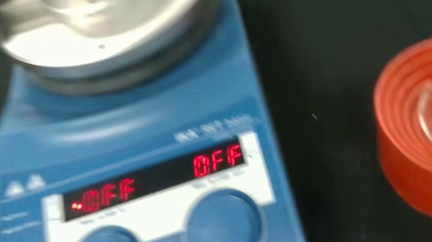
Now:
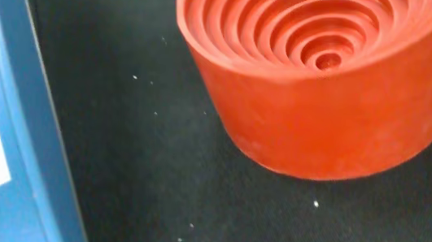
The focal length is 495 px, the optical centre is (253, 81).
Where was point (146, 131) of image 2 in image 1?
[326, 162]
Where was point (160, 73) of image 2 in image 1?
[332, 117]
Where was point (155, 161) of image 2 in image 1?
[335, 186]
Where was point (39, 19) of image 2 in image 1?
hidden
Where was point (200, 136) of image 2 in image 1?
[365, 174]
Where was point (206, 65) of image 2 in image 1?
[395, 151]
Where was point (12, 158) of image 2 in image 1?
[275, 188]
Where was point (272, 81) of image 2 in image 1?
out of view
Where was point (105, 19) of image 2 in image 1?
[283, 60]
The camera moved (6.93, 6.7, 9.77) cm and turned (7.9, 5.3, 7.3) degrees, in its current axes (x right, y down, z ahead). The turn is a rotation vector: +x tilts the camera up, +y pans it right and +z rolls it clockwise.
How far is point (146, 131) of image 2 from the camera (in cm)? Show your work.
Same point in image 1: (326, 162)
Lens distortion: small
With the camera's turn undone = (326, 162) rotated by (-7.9, -5.3, -7.3) degrees = (296, 225)
Disparity in x = 296 − 146 = 150 px
Pixels from centre = 296 − 253 = 43 px
Depth = (focal length × move right − pixels from centre × move ahead) / disparity = (495 × 6.93 − 43 × 9.77) / 150 = (3430.35 − 420.11) / 150 = 3010.24 / 150 = 20.1 cm
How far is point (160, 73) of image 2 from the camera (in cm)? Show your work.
Same point in image 1: (332, 117)
Lens distortion: small
With the camera's turn undone = (332, 117) rotated by (-7.9, -5.3, -7.3) degrees = (295, 178)
Disparity in x = 295 − 160 = 135 px
Pixels from centre = 295 − 253 = 42 px
Depth = (focal length × move right − pixels from centre × move ahead) / disparity = (495 × 6.93 − 42 × 9.77) / 135 = (3430.35 − 410.34) / 135 = 3020.01 / 135 = 22.4 cm
